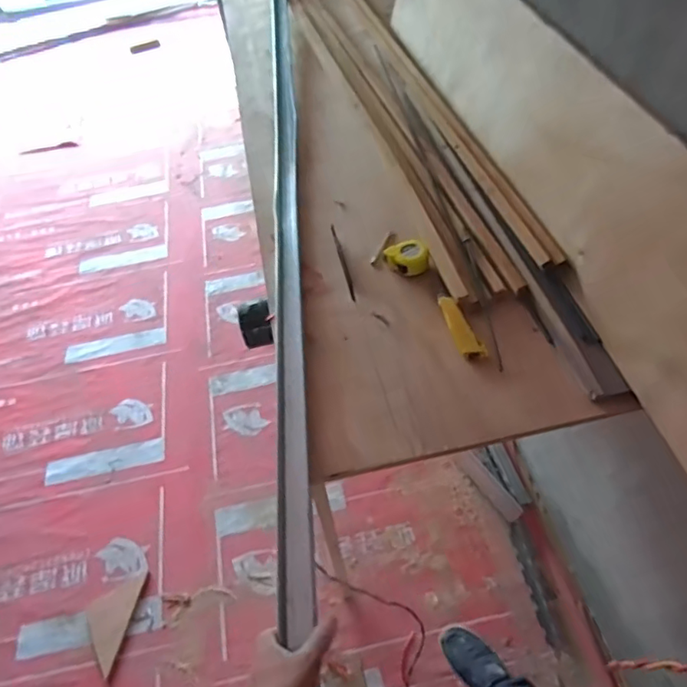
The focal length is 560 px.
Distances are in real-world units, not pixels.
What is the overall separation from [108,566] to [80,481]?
1.190ft

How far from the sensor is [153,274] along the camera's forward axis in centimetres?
254.1

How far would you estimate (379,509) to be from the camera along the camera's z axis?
1.708 metres

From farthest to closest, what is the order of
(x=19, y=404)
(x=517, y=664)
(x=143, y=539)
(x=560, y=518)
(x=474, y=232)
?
(x=19, y=404), (x=143, y=539), (x=560, y=518), (x=517, y=664), (x=474, y=232)

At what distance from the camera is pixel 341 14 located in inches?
76.74

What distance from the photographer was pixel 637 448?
934mm

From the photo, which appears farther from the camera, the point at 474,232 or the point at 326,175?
the point at 326,175

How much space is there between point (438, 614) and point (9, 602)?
1266 millimetres

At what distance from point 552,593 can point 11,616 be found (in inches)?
60.67

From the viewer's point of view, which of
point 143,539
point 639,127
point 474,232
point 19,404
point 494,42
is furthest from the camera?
point 19,404

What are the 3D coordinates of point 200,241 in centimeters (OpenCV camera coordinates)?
(-68.1, -48.7, 265.0)

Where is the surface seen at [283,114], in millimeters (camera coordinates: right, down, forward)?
(-162, -614, 1495)

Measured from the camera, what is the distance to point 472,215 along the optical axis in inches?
45.17

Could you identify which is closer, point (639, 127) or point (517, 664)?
point (639, 127)

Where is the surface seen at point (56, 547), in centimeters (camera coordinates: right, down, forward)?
(-91.7, 65.0, 177.8)

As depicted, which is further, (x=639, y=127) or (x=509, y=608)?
(x=509, y=608)

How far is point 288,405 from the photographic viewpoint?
0.909 metres

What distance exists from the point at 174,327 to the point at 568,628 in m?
1.761

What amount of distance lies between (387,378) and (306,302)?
22.5 centimetres

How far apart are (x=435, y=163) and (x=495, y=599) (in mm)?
1144

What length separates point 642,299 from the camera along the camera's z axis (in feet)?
2.679

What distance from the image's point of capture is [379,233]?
1170 mm

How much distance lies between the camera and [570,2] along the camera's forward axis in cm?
98.7
